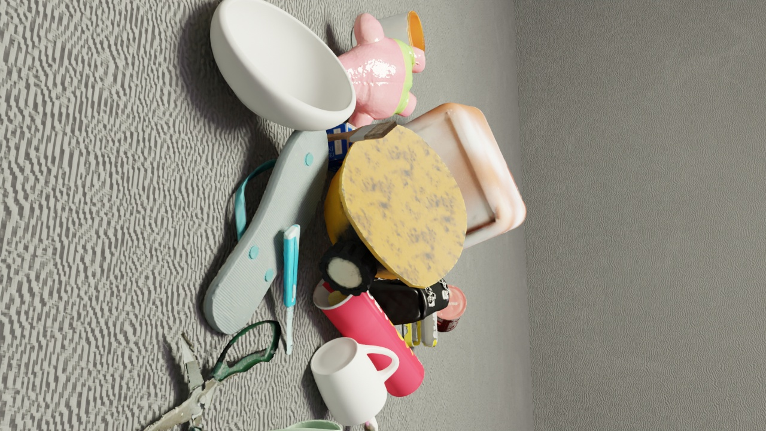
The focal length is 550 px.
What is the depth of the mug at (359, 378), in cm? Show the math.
Edges: (370, 345), (343, 426)
Real size across the view ≈ 11.3 cm
Size in the image = √((370 - 343)² + (426 - 345)²) = 85 px
Depth = focal length × real size / size in the image = 550 × 11.3 / 85 = 73.1 cm
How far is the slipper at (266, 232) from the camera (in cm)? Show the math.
Edges: (325, 131), (218, 331)
Real size across the view ≈ 25.7 cm
Size in the image = √((325 - 218)² + (331 - 131)²) = 227 px
Depth = focal length × real size / size in the image = 550 × 25.7 / 227 = 62.3 cm
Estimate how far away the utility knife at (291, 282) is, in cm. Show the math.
Edges: (294, 224), (286, 354)
Real size across the view ≈ 15.1 cm
Size in the image = √((294 - 286)² + (354 - 224)²) = 130 px
Depth = focal length × real size / size in the image = 550 × 15.1 / 130 = 63.9 cm
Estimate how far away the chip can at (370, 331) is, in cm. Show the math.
Edges: (321, 279), (415, 391)
Real size across the view ≈ 20.9 cm
Size in the image = √((415 - 321)² + (391 - 279)²) = 146 px
Depth = focal length × real size / size in the image = 550 × 20.9 / 146 = 78.7 cm
